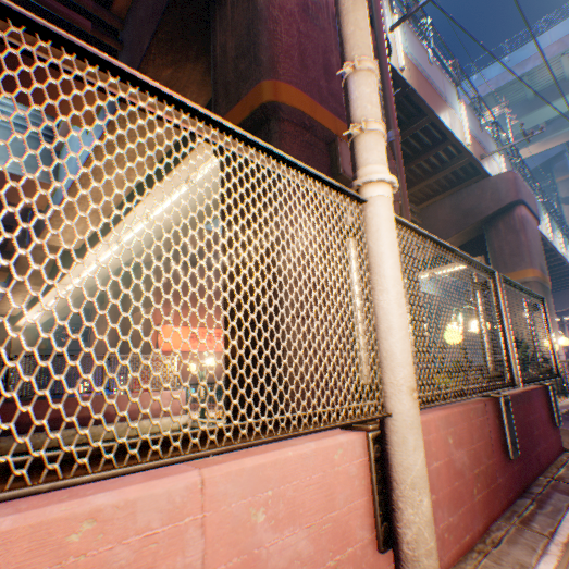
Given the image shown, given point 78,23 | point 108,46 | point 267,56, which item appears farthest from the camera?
point 108,46

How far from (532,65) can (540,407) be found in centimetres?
3539

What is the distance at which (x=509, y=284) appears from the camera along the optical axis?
411 cm

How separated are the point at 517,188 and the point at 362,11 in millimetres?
15600

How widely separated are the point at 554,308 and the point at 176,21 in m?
45.8

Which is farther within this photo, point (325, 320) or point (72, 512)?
point (325, 320)

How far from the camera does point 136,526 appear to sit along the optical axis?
993mm

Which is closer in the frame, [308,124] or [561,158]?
[308,124]

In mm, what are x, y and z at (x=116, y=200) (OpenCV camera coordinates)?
(-5200, -2555, 10931)

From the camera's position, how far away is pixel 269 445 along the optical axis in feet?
5.11

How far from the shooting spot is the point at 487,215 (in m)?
15.2

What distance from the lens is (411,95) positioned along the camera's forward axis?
10.8 m

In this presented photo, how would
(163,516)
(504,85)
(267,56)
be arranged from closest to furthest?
(163,516), (267,56), (504,85)

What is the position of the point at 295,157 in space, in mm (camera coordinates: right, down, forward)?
(138, -1618, 4609)

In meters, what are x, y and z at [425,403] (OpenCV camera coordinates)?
(0.84, 0.71, 2.04)

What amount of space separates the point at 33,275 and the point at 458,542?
21.4 meters

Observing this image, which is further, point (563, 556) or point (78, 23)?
point (78, 23)

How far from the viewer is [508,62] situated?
102 feet

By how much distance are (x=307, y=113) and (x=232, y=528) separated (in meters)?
4.90

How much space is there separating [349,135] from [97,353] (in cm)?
2999

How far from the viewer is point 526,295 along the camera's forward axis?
15.0 feet

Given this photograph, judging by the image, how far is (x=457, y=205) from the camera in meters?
16.1

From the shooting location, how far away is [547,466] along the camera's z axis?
14.0ft
